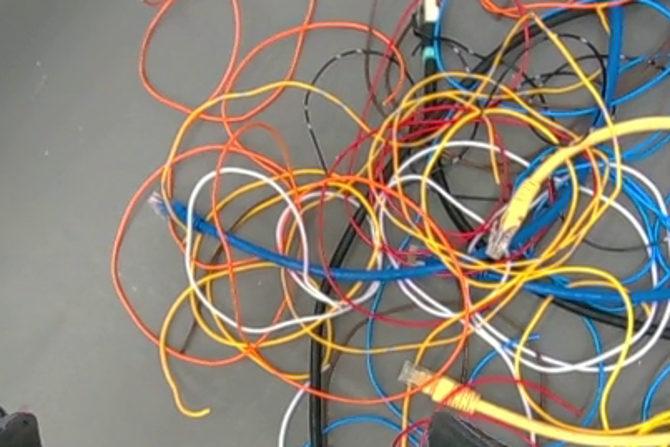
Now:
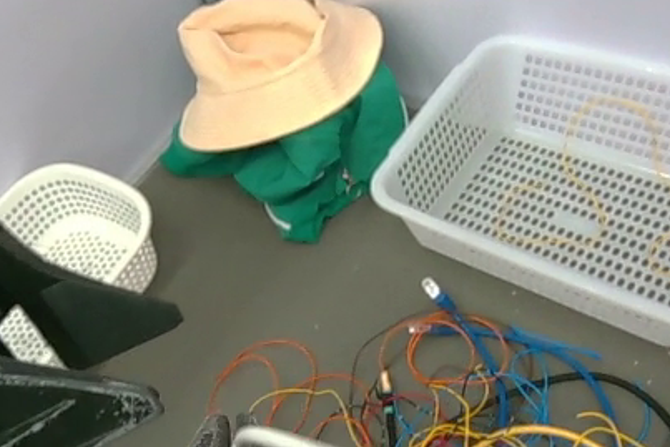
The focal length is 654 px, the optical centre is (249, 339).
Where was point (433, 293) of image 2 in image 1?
out of view
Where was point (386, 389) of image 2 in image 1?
[431, 18]
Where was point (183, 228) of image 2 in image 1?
out of view
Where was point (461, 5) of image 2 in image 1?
out of view
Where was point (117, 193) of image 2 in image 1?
out of view
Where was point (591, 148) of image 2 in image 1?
out of view
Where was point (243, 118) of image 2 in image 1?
out of view
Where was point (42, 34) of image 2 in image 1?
out of view
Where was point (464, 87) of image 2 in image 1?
out of view
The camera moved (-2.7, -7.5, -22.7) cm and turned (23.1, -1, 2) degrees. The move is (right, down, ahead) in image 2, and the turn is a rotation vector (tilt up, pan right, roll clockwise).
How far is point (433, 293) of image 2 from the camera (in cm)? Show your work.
Same point in image 1: out of view, so can't triangulate
Depth by eye ≈ 68.3 cm
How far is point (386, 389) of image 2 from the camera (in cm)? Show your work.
Same point in image 1: (431, 18)
Lens distortion: small
Corrected for the turn = (431, 18) rotated by (-23.1, 1, -2) degrees = (418, 298)
Parallax in y = 298 − 389 = -91 px
Pixels from centre = 298 − 339 = -41 px
Depth = (focal length × move down − pixels from centre × move ahead) / parallax = (654 × (-7.5) − (-41) × (-22.7)) / (-91) = (-4905 − 930.7) / (-91) = -5835.7 / (-91) = 64.1 cm
